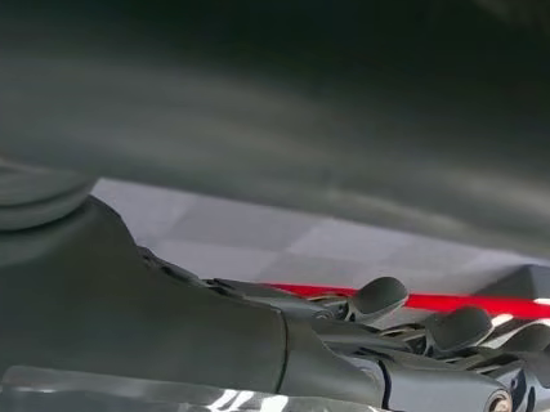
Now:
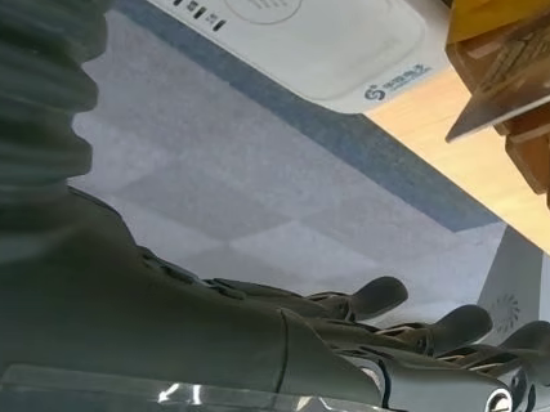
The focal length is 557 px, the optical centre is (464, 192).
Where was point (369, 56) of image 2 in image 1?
out of view
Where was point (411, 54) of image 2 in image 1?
out of view
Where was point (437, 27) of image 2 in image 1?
out of view
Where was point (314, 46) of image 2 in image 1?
out of view
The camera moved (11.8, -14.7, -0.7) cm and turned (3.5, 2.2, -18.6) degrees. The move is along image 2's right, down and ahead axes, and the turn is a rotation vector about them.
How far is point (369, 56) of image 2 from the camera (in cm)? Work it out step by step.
Match in image 1: out of view, so can't triangulate
Depth ≈ 23.3 cm
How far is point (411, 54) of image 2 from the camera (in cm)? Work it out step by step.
Match in image 1: out of view, so can't triangulate
Depth ≈ 23.0 cm
